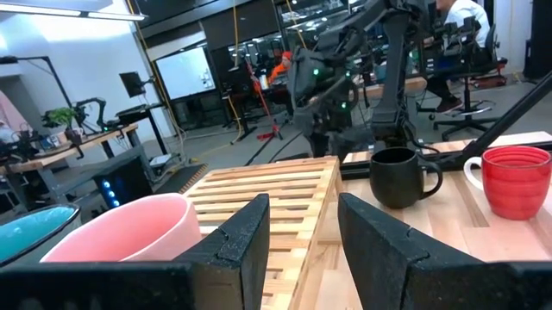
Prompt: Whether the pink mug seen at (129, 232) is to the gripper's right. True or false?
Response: false

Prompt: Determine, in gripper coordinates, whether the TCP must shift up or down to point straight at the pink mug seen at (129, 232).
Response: down

